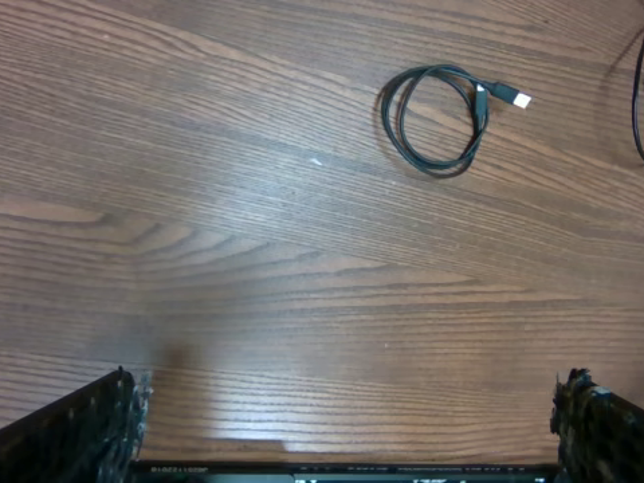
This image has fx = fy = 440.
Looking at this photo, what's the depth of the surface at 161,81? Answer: Depth: 369 millimeters.
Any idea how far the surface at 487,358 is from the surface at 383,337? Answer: roughly 130 millimeters
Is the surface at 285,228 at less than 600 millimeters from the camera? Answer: Yes.
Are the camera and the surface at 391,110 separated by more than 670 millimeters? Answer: No.
